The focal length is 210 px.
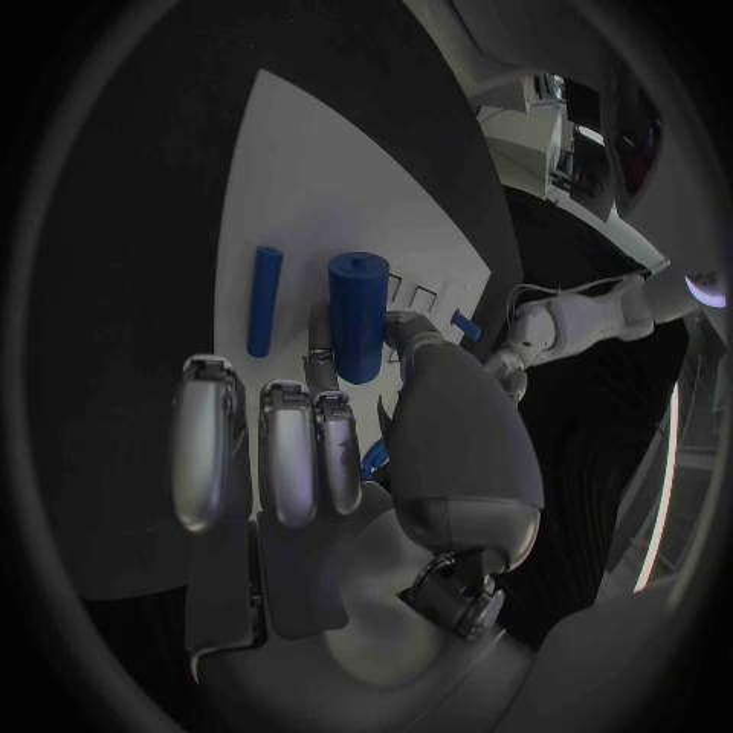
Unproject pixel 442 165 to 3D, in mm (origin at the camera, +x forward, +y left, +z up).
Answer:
(149, -75, 149)

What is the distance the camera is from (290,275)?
0.119 meters

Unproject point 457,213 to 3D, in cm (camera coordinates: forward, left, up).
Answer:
(19.2, -10.7, 13.7)

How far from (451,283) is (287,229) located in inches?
8.09

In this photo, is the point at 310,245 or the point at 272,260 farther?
the point at 310,245

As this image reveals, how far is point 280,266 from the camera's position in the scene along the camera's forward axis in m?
0.100

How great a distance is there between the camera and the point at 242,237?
90 millimetres

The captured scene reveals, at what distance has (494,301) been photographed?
40.9 centimetres

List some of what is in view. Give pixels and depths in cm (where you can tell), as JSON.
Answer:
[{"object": "thinner blue rod", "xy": [264, 300], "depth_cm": 10.2}, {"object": "thick blue cylinder", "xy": [358, 313]}]

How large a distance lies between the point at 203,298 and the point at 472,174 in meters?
0.274

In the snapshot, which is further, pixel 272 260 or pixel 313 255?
pixel 313 255

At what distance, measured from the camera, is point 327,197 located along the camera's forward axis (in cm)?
10.9

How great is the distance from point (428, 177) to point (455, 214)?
0.207 ft

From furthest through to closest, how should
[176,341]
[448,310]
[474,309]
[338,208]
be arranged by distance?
[474,309] → [448,310] → [338,208] → [176,341]

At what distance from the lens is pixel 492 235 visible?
26.9 centimetres

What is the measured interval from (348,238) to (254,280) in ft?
0.223

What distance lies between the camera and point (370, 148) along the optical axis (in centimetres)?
10.8

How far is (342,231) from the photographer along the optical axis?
0.127 m
